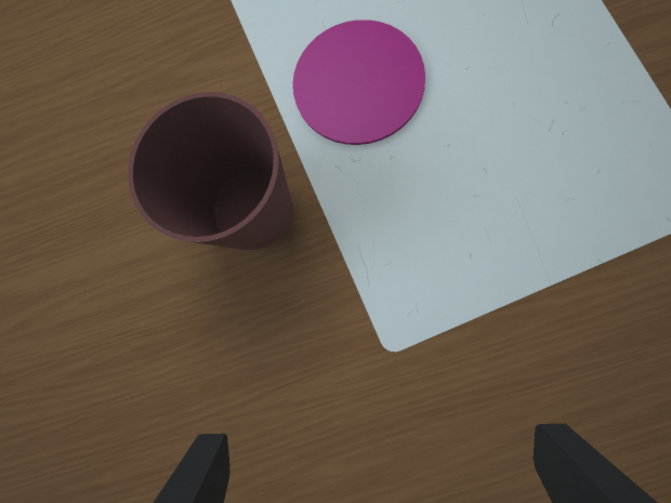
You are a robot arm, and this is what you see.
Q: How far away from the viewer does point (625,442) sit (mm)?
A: 329 mm
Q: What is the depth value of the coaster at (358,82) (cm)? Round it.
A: 39 cm
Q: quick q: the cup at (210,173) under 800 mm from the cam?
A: yes
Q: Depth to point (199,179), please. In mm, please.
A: 364 mm
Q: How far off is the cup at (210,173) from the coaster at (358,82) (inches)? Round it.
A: 5 in
